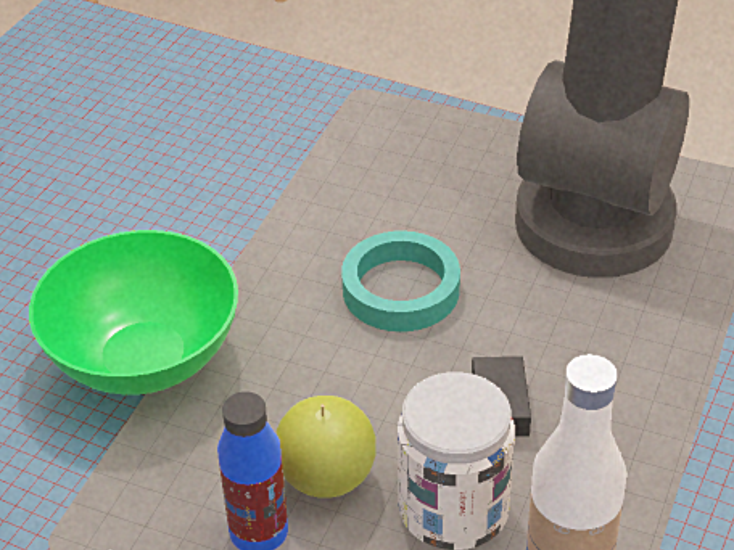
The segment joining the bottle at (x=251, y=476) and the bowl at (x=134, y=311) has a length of 11 inches.
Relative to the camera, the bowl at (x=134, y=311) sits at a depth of 49 inches.
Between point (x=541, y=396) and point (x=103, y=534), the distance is 14 inches.
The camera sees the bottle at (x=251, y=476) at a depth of 40 inches.
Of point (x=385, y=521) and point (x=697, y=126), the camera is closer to point (x=385, y=521).
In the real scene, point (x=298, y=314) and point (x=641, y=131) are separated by 13 inches, point to point.
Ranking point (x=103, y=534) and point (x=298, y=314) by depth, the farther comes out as point (x=298, y=314).
